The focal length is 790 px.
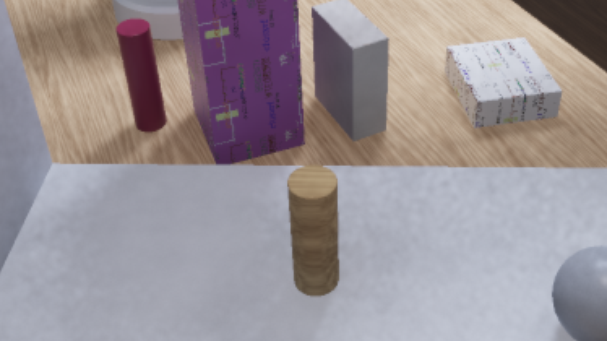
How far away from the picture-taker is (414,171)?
0.567m

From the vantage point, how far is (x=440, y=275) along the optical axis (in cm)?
49.6

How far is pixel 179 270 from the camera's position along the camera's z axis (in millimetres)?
509

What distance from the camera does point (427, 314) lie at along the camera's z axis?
475 millimetres

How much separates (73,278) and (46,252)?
32 mm

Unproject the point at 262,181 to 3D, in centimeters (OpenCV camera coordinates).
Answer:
(-2.8, 0.7, 56.6)

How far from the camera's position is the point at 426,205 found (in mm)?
541

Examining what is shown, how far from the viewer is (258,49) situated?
54.0cm

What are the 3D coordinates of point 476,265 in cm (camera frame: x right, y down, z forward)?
(10.9, 5.9, 50.0)

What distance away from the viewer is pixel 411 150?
1.973 ft

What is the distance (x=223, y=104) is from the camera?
0.560 m
